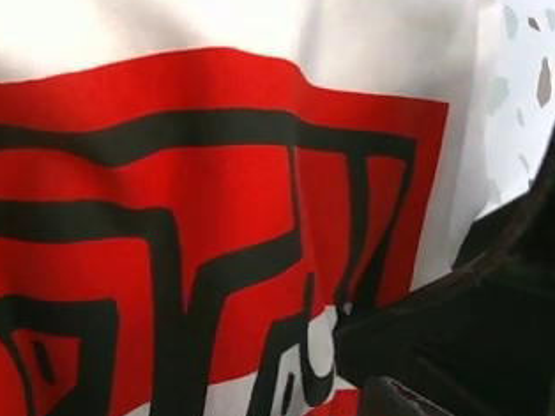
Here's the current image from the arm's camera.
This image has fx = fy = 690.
What is the depth value of point x=46, y=379? approx. 4.9in
How far off is point x=550, y=328 from whoever took this picture? approx. 6.1in
Is point x=147, y=0 less than 3.5in out from the lens? nope
Camera-wise, point x=541, y=301 or point x=414, y=305, which is closer? point x=541, y=301
How much distance lies between point x=414, y=305 and point x=46, y=379, point to point? approx. 3.8in
How much distance separates the camera from point x=202, y=112? approx. 5.2in
what's the real distance point x=541, y=301 to point x=550, y=328 approx. 0.3in
What's the distance from my viewpoint to point x=264, y=117? approx. 5.5in
